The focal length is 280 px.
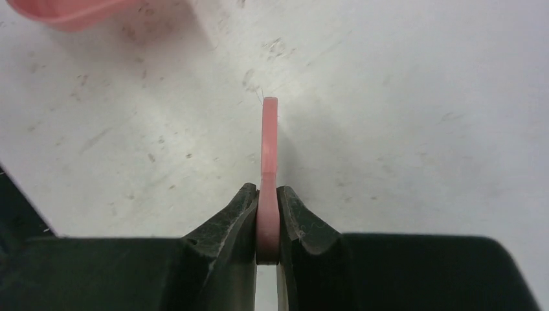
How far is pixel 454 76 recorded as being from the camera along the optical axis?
0.31m

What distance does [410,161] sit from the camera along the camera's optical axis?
12.63 inches

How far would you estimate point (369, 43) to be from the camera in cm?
31.2

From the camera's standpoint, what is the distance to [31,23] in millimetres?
325

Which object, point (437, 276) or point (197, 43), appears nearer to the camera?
point (437, 276)

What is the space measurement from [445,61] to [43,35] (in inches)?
18.27

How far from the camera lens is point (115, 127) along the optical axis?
330 mm

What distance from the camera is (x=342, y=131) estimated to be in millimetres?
321

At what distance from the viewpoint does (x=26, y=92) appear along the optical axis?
33.1 centimetres

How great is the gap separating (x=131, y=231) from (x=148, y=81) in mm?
181

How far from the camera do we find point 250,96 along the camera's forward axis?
322 mm

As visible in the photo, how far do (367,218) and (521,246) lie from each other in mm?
183

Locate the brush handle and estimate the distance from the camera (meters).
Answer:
(270,143), 0.156 meters

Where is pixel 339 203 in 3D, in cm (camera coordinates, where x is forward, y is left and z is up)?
(32.8, -7.8, -5.6)

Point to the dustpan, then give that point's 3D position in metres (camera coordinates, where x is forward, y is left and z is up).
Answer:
(65, 11), at (0.258, 0.192, 0.133)

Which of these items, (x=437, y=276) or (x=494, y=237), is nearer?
(x=437, y=276)

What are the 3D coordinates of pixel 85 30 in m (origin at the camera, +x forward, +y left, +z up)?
(0.323, 0.218, 0.144)

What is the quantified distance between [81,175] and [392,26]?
1.320 ft
